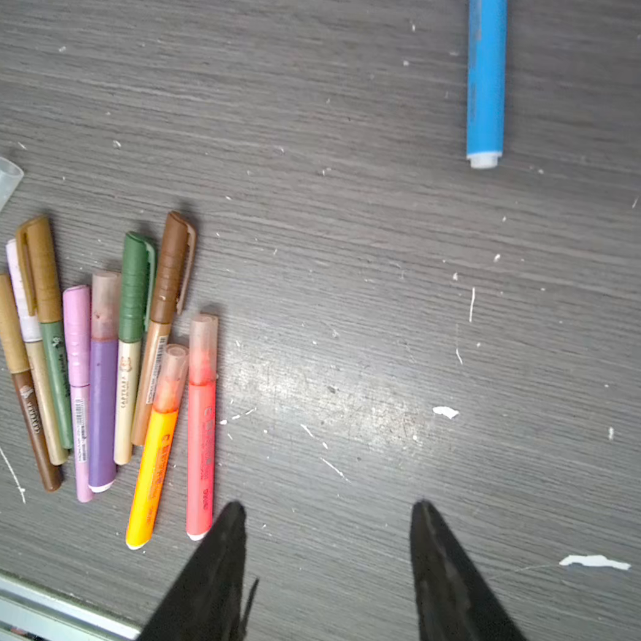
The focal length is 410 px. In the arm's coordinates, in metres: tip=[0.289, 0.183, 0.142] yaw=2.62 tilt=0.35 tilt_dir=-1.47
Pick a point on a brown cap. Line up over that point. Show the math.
Brown cap: pixel (179, 243)
Spot straight below the gripper: (392, 342)
Error right in the image ≈ -0.115 m
Error up in the image ≈ 0.048 m
Image right, in the arm's axes = (cos(yaw), sin(yaw)) = (cos(2.62), sin(2.62)) = (-0.867, 0.498)
Image up, in the arm's axes = (-sin(yaw), cos(yaw)) = (-0.498, -0.867)
Move = error right · image right + error up · image up = -0.115 · (-0.867, 0.498) + 0.048 · (-0.498, -0.867) = (0.076, -0.099) m
New position = tip + move = (0.289, 0.183) + (0.076, -0.099) = (0.365, 0.084) m
Distance to move = √(0.076² + (-0.099)²) = 0.125 m
Already lined up (within 0.02 m)? 0.125 ≥ 0.02, so no
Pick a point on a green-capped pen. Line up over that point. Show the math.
Green-capped pen: pixel (138, 273)
Spot straight below the gripper: (392, 342)
Error right in the image ≈ -0.141 m
Error up in the image ≈ 0.031 m
Image right, in the arm's axes = (cos(yaw), sin(yaw)) = (cos(2.62), sin(2.62)) = (-0.867, 0.498)
Image up, in the arm's axes = (-sin(yaw), cos(yaw)) = (-0.498, -0.867)
Move = error right · image right + error up · image up = -0.141 · (-0.867, 0.498) + 0.031 · (-0.498, -0.867) = (0.107, -0.097) m
New position = tip + move = (0.289, 0.183) + (0.107, -0.097) = (0.396, 0.086) m
Distance to move = √(0.107² + (-0.097)²) = 0.144 m
Already lined up (within 0.02 m)? 0.144 ≥ 0.02, so no
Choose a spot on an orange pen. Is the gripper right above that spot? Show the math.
Orange pen: pixel (175, 363)
Spot straight below the gripper: (392, 342)
Error right in the image ≈ -0.122 m
Error up in the image ≈ -0.017 m
Image right, in the arm's axes = (cos(yaw), sin(yaw)) = (cos(2.62), sin(2.62)) = (-0.867, 0.498)
Image up, in the arm's axes = (-sin(yaw), cos(yaw)) = (-0.498, -0.867)
Move = error right · image right + error up · image up = -0.122 · (-0.867, 0.498) + (-0.017) · (-0.498, -0.867) = (0.114, -0.046) m
New position = tip + move = (0.289, 0.183) + (0.114, -0.046) = (0.403, 0.137) m
Distance to move = √(0.114² + (-0.046)²) = 0.123 m
Lined up (within 0.02 m)? 0.123 ≥ 0.02, so no
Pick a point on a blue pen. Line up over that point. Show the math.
Blue pen: pixel (489, 143)
Spot straight below the gripper: (392, 342)
Error right in the image ≈ 0.041 m
Error up in the image ≈ 0.093 m
Image right, in the arm's axes = (cos(yaw), sin(yaw)) = (cos(2.62), sin(2.62)) = (-0.867, 0.498)
Image up, in the arm's axes = (-sin(yaw), cos(yaw)) = (-0.498, -0.867)
Move = error right · image right + error up · image up = 0.041 · (-0.867, 0.498) + 0.093 · (-0.498, -0.867) = (-0.082, -0.060) m
New position = tip + move = (0.289, 0.183) + (-0.082, -0.060) = (0.207, 0.123) m
Distance to move = √((-0.082)² + (-0.060)²) = 0.102 m
Already lined up (within 0.02 m)? 0.102 ≥ 0.02, so no
